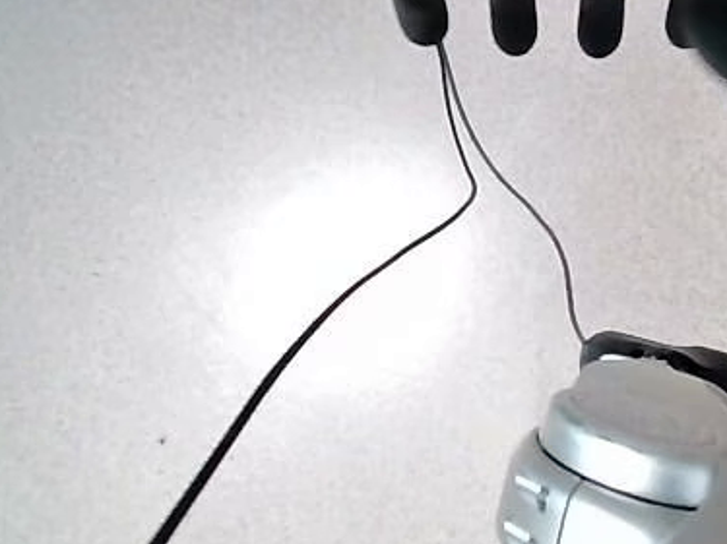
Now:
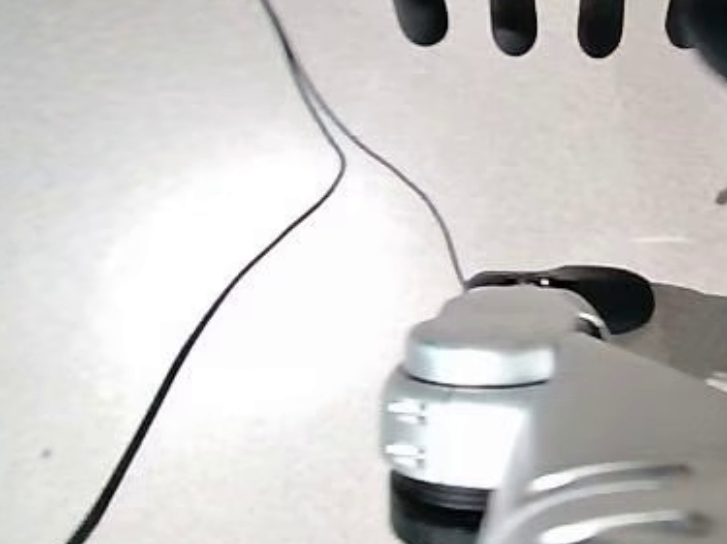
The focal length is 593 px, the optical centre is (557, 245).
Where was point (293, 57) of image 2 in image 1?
[449, 85]
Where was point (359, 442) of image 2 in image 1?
[455, 494]
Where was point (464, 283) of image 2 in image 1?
[584, 343]
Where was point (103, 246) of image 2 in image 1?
[248, 247]
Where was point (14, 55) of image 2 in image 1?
[201, 55]
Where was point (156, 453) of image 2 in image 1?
[259, 462]
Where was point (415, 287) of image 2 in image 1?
[534, 338]
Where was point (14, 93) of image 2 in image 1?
[195, 91]
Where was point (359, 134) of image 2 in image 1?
[502, 170]
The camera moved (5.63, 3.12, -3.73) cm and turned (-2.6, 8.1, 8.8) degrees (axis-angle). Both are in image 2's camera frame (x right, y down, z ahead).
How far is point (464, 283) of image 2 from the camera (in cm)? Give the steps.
In image 1: (584, 343)
Lens distortion: small
Without the rotation = (584, 343) rotated by (2.6, -8.1, -8.8) degrees = (513, 317)
Disparity in x = 513 − 464 = 49 px
Pixels from centre = 513 − 557 = -44 px
Depth = (focal length × move right − pixels from centre × move ahead) / disparity = (593 × 5.63 − (-44) × (-3.73)) / 49 = (3338.59 − 164.12) / 49 = 3174.47 / 49 = 64.8 cm
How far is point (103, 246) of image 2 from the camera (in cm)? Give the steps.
In image 1: (248, 247)
Lens distortion: too large to triangulate
Estimated depth ≈ 65.0 cm
